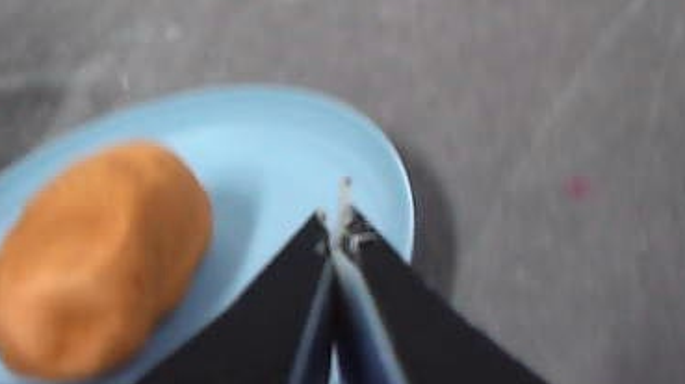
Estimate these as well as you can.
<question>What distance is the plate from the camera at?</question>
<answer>It's about 35.0 centimetres away.</answer>
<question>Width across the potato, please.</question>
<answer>roughly 5.9 centimetres</answer>
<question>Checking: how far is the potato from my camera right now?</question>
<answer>Estimated at 25.3 centimetres.</answer>
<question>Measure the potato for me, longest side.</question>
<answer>8.4 centimetres end to end.</answer>
